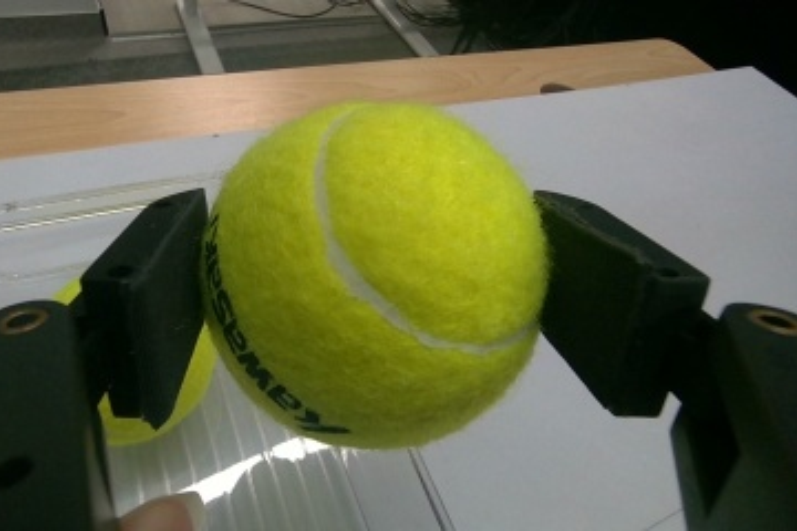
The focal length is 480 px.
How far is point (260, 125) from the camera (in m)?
0.375
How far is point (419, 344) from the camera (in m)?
0.078
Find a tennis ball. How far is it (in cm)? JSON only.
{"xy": [373, 271], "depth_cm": 7.7}
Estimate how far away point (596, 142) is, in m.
0.394
